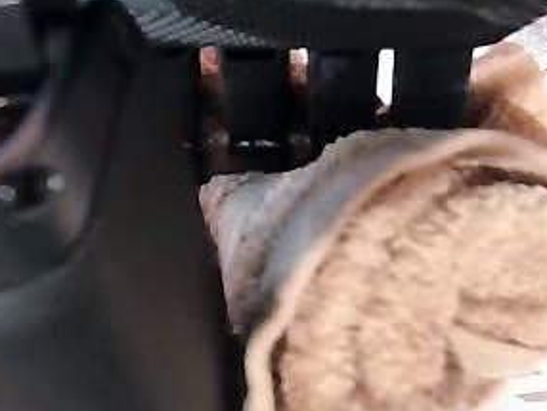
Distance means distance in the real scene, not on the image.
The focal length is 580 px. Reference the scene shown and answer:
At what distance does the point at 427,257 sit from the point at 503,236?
0.042 feet

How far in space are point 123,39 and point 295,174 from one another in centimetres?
4.4

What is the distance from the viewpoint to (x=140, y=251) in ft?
0.23

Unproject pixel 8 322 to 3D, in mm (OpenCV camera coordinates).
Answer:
(-29, 13, 64)

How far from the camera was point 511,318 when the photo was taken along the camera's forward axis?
10.0 centimetres

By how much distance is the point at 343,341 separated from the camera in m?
0.10

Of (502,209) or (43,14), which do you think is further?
(502,209)

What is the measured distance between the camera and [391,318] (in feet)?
0.32

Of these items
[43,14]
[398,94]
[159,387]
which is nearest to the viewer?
[43,14]

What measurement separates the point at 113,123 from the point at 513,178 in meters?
0.07

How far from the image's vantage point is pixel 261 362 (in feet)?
0.31

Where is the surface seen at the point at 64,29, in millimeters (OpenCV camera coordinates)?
(-22, -18, 61)

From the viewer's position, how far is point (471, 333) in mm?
101

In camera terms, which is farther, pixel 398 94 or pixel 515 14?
pixel 398 94

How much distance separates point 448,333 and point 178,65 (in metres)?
0.06

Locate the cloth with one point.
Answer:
(429, 343)

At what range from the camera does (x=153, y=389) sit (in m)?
0.08

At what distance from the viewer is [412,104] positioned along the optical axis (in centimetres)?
11.0
